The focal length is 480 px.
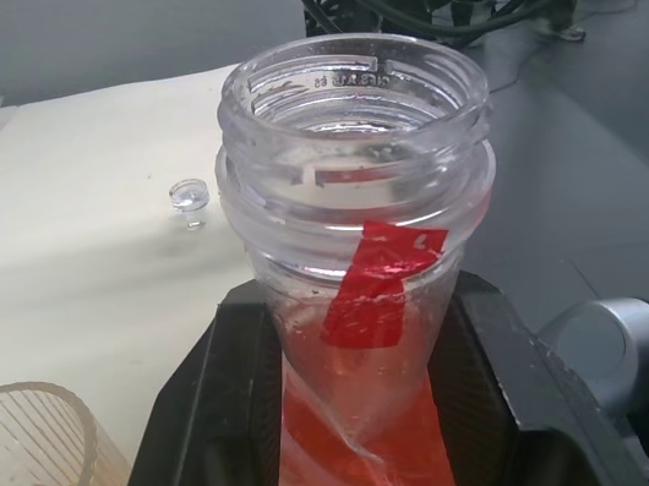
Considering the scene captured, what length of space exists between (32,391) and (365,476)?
12.2 cm

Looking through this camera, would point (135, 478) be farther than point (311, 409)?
No

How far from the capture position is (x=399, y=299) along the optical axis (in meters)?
0.06

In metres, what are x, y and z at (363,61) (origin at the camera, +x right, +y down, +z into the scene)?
(0.006, -0.028, 0.074)

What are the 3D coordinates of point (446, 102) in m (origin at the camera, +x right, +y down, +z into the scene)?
(0.018, -0.021, 0.072)

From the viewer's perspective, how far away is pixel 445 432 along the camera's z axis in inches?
2.93

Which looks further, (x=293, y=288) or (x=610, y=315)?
(x=610, y=315)

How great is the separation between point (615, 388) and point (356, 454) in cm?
34.4

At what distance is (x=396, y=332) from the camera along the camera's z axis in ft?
0.22

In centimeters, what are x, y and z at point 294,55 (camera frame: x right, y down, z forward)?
(-0.4, -2.8, 7.2)

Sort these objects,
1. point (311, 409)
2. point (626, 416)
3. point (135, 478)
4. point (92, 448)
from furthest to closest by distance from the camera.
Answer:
point (626, 416), point (92, 448), point (311, 409), point (135, 478)

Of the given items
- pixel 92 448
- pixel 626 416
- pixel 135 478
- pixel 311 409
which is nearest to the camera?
pixel 135 478

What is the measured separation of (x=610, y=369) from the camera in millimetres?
363

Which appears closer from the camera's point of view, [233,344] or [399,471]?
[233,344]

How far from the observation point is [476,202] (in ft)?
0.20

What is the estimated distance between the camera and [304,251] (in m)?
0.06

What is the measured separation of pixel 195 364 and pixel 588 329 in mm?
400

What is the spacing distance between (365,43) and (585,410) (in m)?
0.06

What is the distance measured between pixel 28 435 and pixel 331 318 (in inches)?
5.94

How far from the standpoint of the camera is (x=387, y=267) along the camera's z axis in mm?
60

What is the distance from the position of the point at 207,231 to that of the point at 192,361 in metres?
0.29

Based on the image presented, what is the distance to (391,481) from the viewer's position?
88 mm

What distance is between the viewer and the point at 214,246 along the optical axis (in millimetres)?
334
